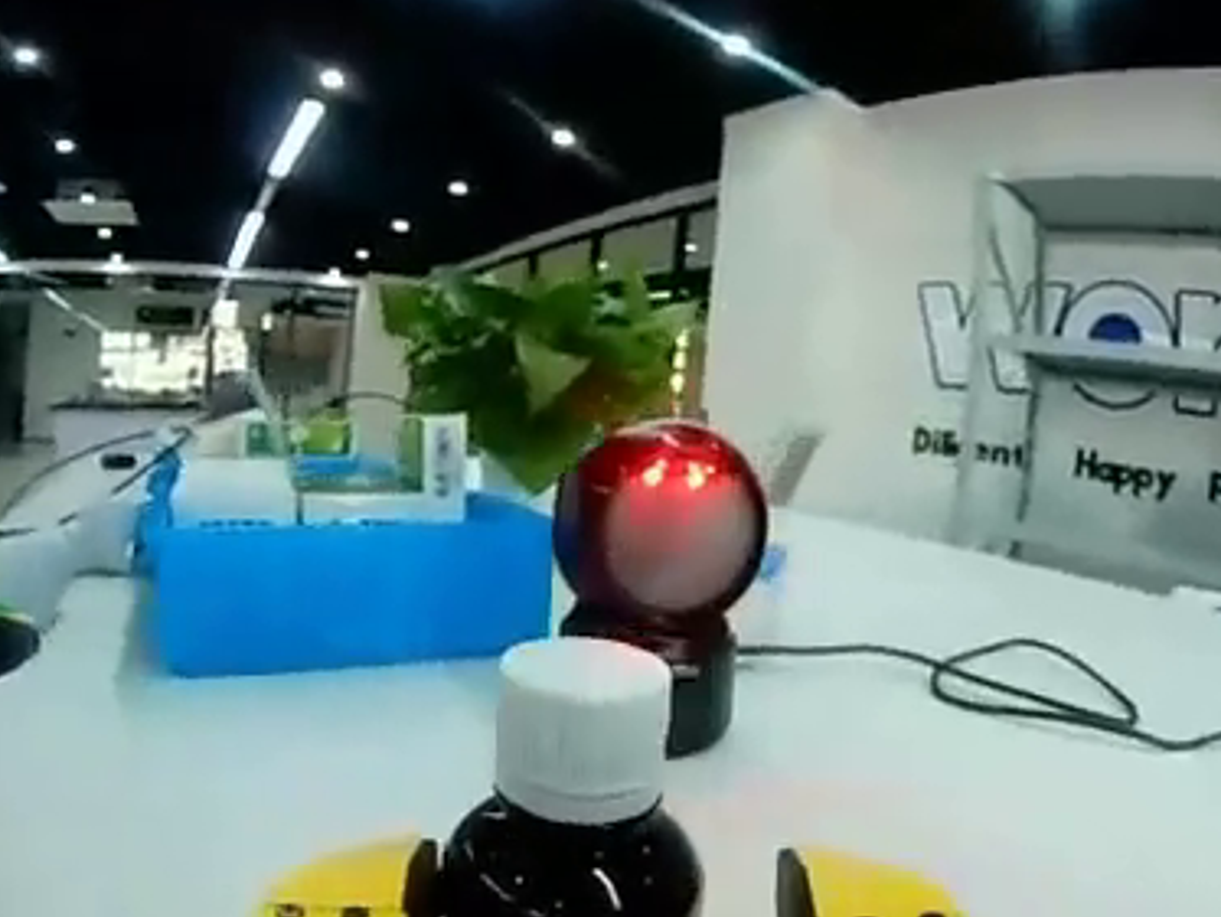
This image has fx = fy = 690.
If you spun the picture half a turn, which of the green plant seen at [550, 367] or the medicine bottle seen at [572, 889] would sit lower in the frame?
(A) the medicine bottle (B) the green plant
B

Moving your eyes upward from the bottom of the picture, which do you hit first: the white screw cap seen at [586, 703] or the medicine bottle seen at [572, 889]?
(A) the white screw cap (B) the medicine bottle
B

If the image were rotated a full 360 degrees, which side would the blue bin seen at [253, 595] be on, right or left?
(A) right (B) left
B

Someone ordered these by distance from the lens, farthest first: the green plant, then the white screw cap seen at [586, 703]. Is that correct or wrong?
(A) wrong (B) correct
B

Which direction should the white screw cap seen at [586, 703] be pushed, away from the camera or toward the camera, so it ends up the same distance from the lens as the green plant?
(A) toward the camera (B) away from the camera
B

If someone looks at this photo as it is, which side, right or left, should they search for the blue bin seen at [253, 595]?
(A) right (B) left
B

